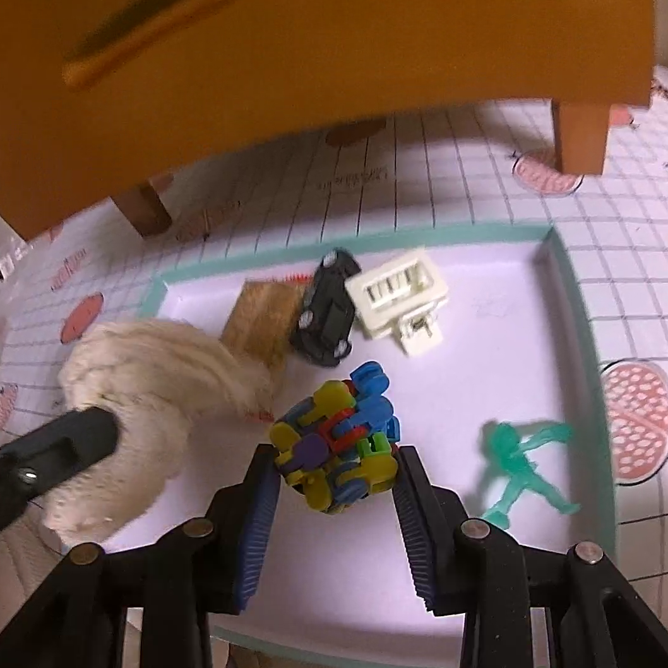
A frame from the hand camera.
When handing tools across in bottom-to-top image order, which of the multicoloured block puzzle or the black toy car passes over first?
the multicoloured block puzzle

If a cord tied at the lens exactly reached the black toy car, would it be too short for the multicoloured block puzzle?
no

If a point cloud filter discards everything beyond a cutoff distance, which of the black toy car or the multicoloured block puzzle could survive while the other is cut?
the multicoloured block puzzle

